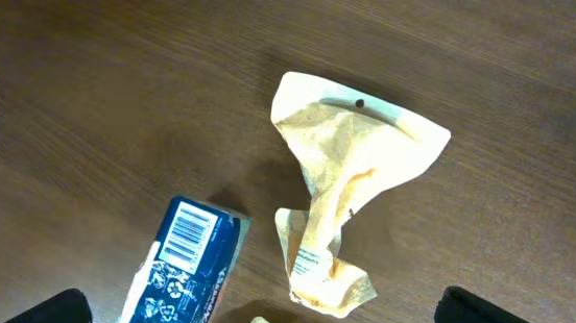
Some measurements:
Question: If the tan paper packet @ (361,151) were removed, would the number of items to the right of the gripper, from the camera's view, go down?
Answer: yes

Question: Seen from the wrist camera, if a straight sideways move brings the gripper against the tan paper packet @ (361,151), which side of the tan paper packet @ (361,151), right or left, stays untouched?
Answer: right

